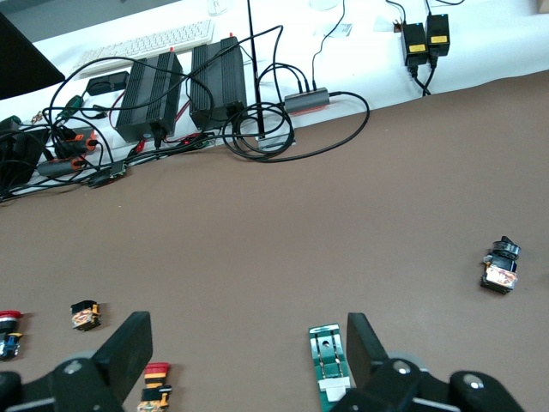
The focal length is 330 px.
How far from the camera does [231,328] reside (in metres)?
0.52

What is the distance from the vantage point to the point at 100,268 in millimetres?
627

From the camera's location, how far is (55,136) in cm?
77.4

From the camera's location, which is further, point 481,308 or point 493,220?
point 493,220

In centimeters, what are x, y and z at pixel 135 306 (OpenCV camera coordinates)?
(-24.6, 16.8, 57.3)

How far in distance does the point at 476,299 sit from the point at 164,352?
0.47 metres

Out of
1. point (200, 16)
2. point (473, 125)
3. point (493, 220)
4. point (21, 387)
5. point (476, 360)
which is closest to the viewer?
point (21, 387)

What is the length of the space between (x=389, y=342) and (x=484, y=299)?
146 mm

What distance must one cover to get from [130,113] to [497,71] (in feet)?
2.60

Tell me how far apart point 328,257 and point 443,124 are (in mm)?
338

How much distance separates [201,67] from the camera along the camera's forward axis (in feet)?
2.54

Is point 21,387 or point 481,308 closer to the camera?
point 21,387

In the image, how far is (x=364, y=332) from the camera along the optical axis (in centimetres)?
13.0

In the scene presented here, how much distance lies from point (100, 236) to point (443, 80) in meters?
0.78

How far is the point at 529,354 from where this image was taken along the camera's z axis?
0.42m

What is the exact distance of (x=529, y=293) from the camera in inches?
17.90

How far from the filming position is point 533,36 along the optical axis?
69.8 cm

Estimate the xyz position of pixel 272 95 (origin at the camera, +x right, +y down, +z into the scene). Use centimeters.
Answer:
(-1.1, -26.3, 76.5)

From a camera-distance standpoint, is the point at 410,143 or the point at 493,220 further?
the point at 410,143

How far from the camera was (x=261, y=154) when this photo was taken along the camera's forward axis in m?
0.67

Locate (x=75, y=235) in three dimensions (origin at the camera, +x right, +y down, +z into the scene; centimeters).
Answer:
(-41.3, 5.3, 67.9)

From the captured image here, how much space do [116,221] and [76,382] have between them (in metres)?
0.64

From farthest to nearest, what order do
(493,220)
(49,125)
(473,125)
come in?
(49,125), (473,125), (493,220)
